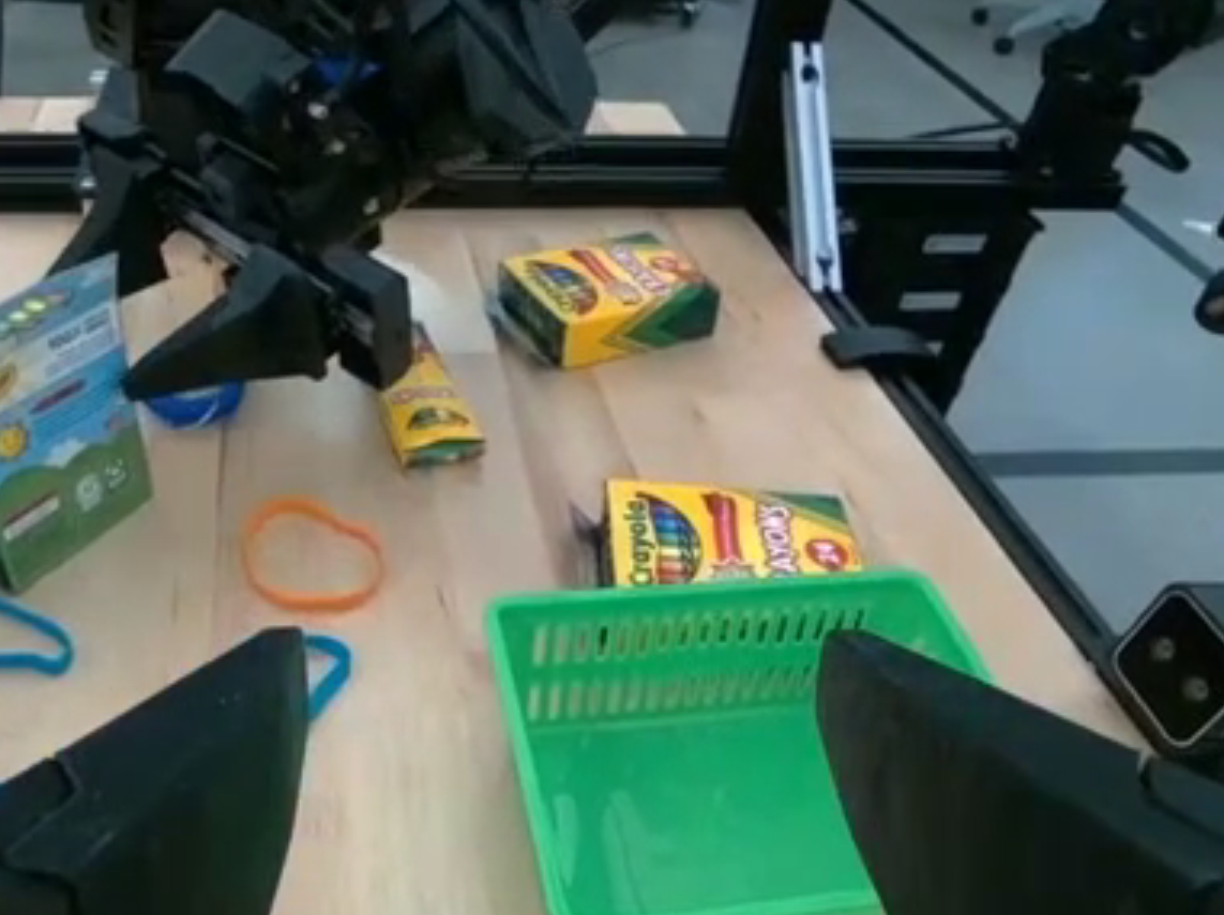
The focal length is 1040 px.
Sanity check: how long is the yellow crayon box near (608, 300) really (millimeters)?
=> 111 mm
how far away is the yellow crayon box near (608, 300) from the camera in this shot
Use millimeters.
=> 538 mm
